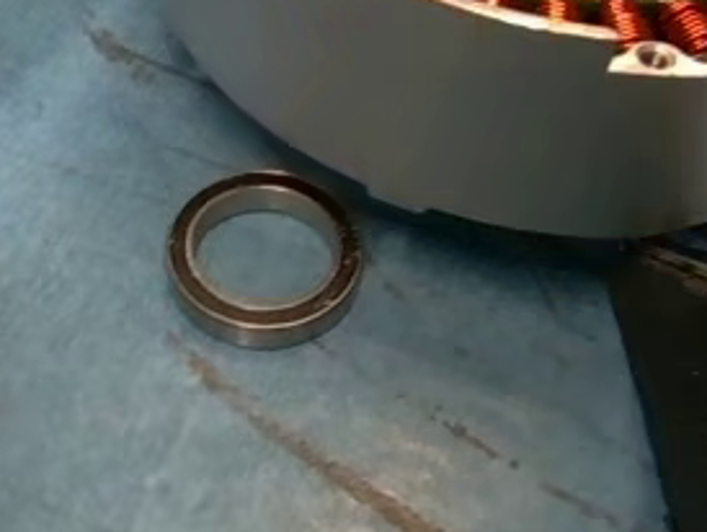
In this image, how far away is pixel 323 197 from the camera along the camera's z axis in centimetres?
11.1

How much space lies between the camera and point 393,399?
10.1cm

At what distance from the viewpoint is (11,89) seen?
0.398ft

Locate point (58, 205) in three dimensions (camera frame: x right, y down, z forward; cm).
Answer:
(-3.3, -0.7, 11.1)

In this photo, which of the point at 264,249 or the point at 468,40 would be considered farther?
the point at 264,249

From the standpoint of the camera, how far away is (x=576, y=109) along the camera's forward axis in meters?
0.09

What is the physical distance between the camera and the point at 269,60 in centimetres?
9.8

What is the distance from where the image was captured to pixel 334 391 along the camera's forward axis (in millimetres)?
101

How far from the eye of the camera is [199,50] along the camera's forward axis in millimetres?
108

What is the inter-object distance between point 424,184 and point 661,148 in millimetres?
21

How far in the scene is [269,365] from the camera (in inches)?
4.01

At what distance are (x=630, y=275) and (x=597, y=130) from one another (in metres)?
0.02

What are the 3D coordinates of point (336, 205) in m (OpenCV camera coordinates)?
(-0.002, -0.007, 0.111)

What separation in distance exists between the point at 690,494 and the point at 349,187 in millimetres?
47

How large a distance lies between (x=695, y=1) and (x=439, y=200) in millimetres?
30

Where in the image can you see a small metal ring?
(264, 256)

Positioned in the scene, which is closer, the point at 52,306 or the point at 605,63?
the point at 605,63
